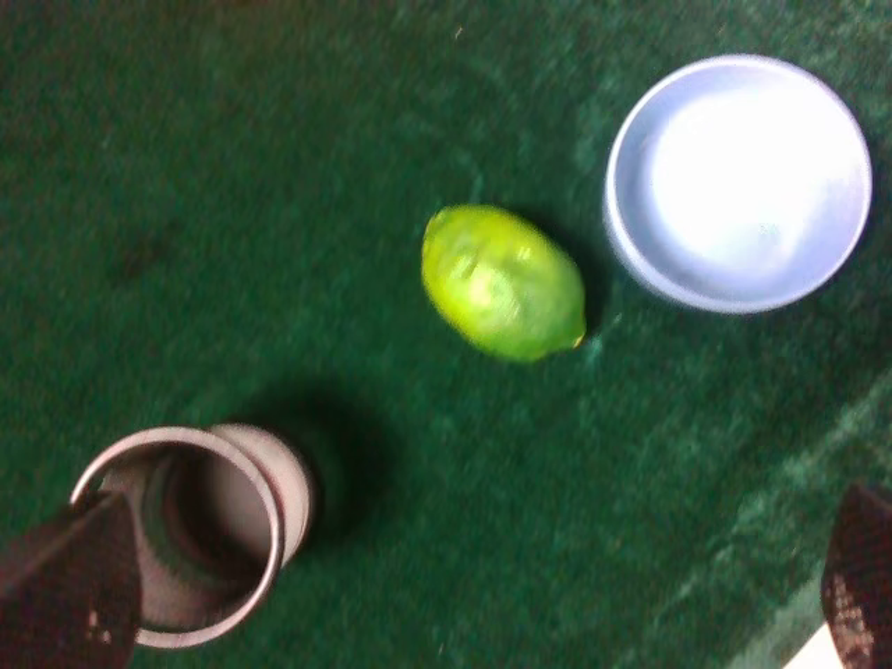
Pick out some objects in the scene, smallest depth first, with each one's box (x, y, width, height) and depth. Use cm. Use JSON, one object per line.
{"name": "green lime", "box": [421, 205, 164, 156], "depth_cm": 36.9}
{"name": "white bowl", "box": [603, 56, 268, 258], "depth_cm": 42.2}

